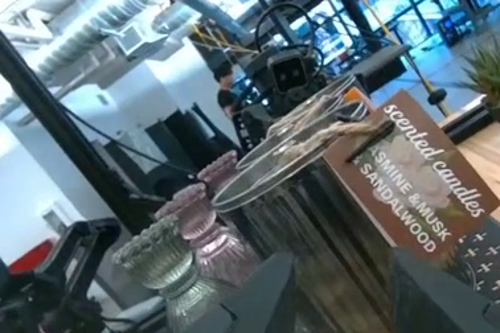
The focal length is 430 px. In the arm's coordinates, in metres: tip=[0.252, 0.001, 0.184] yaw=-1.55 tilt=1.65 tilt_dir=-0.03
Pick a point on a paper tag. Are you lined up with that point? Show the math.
Paper tag: at (410, 179)
Spot straight below the gripper: below the image
Error right in the image ~ 0.029 m
Error up in the image ~ 0.041 m
Image right, in the arm's axes = (cos(yaw), sin(yaw)) = (cos(-1.55), sin(-1.55)) = (0.021, -1.000)
Image up, in the arm's axes = (-sin(yaw), cos(yaw)) = (1.000, 0.021)
Move = error right * image right + error up * image up = 0.029 * (0.021, -1.000) + 0.041 * (1.000, 0.021) = (0.042, -0.028) m
Target = tip + move = (0.252, 0.001) + (0.042, -0.028) = (0.294, -0.027) m
Distance to move = sqrt(0.042**2 + (-0.028)**2) = 0.050 m
Lined up (within 0.02 m)? 0.050 >= 0.02, so no
